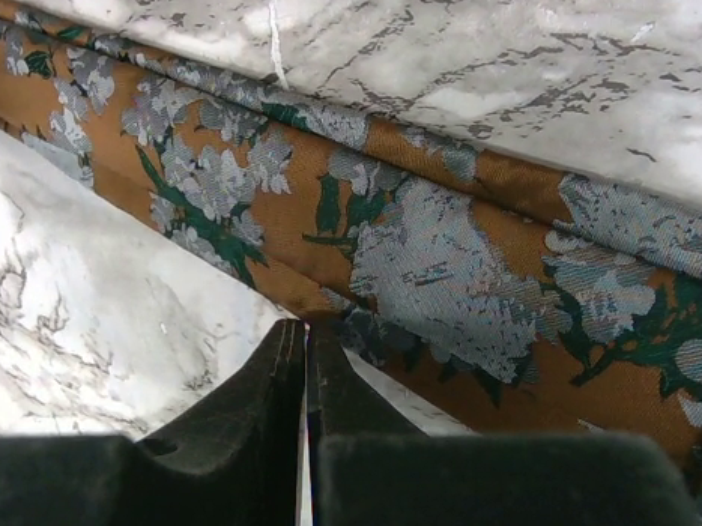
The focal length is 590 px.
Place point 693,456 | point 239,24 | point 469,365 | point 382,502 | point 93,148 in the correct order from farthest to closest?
1. point 93,148
2. point 239,24
3. point 469,365
4. point 693,456
5. point 382,502

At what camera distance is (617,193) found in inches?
4.19

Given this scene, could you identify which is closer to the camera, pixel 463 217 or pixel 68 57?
pixel 463 217

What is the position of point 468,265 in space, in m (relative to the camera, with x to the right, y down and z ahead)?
(0.023, 0.000, 0.116)

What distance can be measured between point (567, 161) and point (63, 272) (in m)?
0.19

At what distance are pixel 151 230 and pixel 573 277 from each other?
13.0 centimetres

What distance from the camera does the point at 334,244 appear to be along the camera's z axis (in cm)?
13.1

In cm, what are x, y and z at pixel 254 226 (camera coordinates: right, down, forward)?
(-2.3, -0.9, 14.2)

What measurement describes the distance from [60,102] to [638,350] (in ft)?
0.52

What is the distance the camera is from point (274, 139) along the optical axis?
0.438ft

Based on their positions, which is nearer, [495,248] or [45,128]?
[495,248]

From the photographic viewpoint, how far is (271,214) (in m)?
0.14

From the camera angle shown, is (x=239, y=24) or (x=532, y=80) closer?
(x=532, y=80)

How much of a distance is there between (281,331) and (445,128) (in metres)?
0.06

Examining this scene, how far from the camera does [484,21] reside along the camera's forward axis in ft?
0.37

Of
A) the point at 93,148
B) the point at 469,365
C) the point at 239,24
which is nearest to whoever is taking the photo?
the point at 469,365

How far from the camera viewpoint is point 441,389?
129mm

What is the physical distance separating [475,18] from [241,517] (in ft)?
0.33

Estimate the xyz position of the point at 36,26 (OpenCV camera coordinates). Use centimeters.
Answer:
(-9.4, -7.1, 17.1)

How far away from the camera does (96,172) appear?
17.1 cm

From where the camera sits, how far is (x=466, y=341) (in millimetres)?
120

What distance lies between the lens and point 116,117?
156 millimetres
